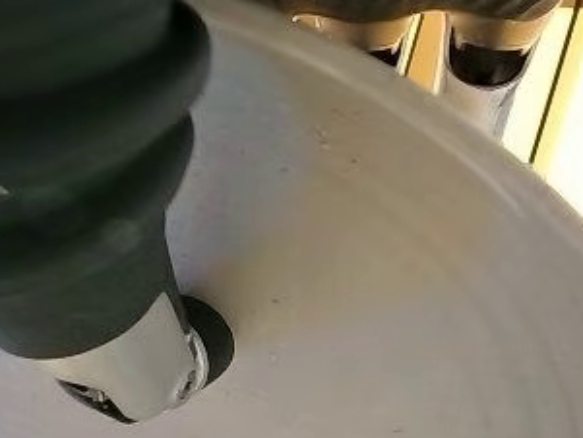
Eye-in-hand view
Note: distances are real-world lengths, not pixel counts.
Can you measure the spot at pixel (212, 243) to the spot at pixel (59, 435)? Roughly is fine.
3 inches
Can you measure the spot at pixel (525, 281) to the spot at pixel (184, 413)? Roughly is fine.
3 inches
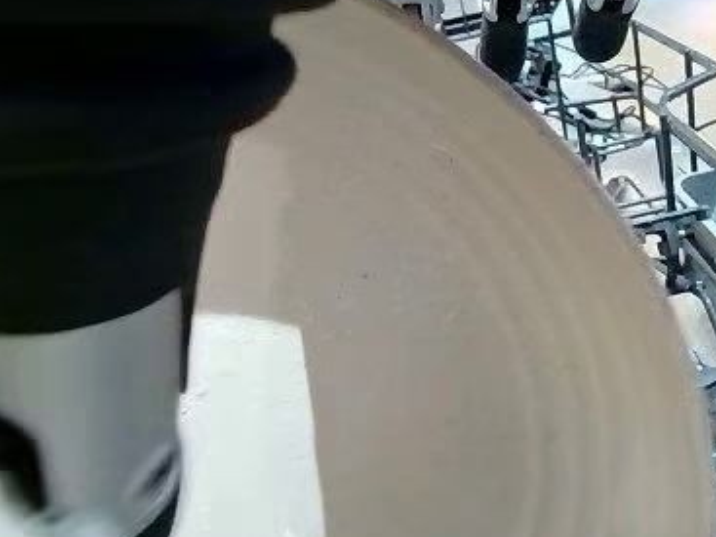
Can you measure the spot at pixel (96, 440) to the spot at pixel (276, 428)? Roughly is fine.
3 inches
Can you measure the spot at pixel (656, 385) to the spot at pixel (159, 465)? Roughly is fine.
4 inches
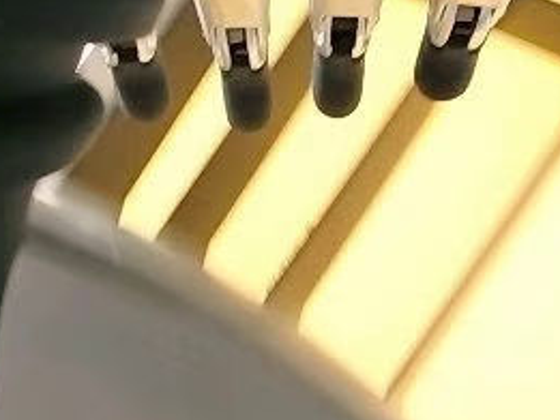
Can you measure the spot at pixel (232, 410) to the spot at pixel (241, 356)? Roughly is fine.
1 inch
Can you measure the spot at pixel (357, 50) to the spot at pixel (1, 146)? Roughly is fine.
6 inches
